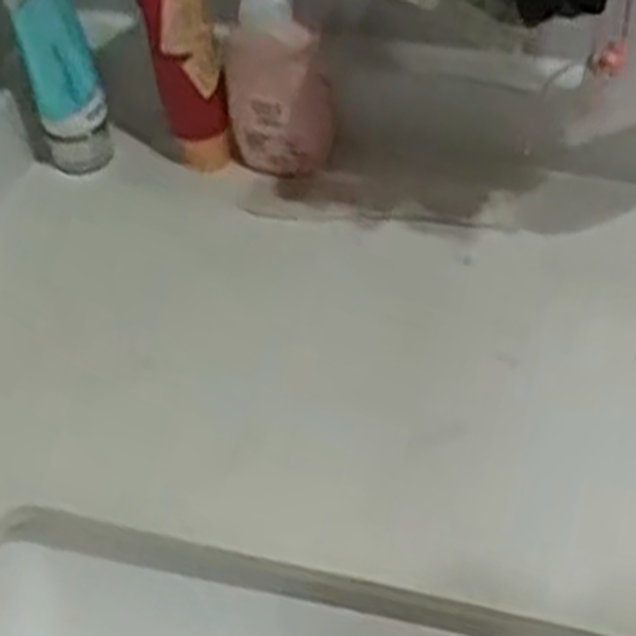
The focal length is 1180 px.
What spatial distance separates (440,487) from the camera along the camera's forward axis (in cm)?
52.4

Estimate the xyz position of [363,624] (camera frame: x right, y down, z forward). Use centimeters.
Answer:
(2.1, 14.0, 53.2)

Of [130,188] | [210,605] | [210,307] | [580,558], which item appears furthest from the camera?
[130,188]

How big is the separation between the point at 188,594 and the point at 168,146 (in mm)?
265

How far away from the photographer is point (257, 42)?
61.7 centimetres

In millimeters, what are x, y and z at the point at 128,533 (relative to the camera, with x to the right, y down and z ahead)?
(-85, 97, 526)

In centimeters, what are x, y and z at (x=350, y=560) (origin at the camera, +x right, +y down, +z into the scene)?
(1.4, 10.3, 49.4)

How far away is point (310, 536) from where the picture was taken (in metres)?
0.504

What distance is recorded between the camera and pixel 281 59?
0.624 metres

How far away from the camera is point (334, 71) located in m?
0.646

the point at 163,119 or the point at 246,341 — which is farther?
the point at 163,119

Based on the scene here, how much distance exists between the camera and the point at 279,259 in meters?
0.620

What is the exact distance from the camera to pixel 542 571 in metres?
0.484

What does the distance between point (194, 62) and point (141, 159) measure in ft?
0.269

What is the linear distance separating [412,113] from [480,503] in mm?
229

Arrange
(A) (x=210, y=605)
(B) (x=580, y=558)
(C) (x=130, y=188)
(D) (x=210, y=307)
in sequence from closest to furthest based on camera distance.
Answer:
(B) (x=580, y=558)
(A) (x=210, y=605)
(D) (x=210, y=307)
(C) (x=130, y=188)

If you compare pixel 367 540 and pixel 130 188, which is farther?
pixel 130 188

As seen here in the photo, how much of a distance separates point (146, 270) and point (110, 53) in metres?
0.140

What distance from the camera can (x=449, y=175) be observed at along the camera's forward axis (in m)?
0.648

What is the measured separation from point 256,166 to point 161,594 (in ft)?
0.814

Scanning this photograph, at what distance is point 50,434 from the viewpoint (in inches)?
21.79

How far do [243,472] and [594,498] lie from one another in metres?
0.157
